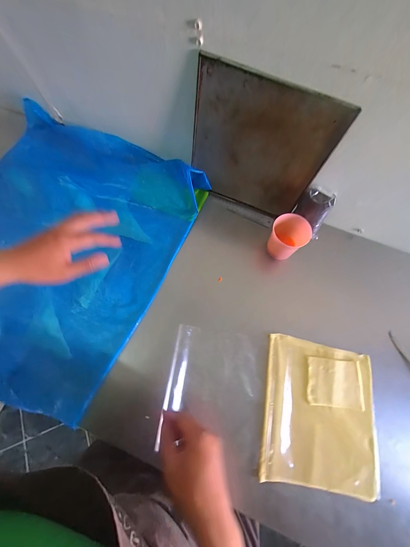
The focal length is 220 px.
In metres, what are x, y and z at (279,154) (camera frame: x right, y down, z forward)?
(0.139, -0.224, 0.409)

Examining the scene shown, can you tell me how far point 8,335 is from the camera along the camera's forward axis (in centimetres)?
42.4

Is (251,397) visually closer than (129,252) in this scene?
Yes

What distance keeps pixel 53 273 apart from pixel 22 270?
1.41 inches

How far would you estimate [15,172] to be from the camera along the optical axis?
558 millimetres

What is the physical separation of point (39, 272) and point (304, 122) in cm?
47.2

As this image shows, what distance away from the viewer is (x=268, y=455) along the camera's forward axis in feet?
1.230

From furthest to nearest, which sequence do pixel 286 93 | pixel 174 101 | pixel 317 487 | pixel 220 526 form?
1. pixel 174 101
2. pixel 317 487
3. pixel 286 93
4. pixel 220 526

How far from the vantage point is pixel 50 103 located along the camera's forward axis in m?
0.554

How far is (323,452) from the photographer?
37.7cm

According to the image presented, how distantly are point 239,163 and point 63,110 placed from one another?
51.0cm

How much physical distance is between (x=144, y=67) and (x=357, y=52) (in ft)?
0.935

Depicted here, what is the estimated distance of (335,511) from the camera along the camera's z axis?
0.360 m

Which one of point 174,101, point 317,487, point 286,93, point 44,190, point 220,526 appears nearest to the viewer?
point 220,526

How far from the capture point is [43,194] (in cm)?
54.4

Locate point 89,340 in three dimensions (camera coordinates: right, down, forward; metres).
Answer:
(-0.233, 0.135, 0.437)

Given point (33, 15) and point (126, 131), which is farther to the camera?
point (126, 131)

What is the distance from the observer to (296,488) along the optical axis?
14.46 inches

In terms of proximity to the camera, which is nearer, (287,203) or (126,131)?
(287,203)

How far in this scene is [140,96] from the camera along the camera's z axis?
1.417 feet

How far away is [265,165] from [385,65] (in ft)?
0.644

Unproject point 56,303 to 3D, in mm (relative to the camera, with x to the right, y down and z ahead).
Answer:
(-304, 60, 443)

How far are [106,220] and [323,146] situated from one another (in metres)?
0.395
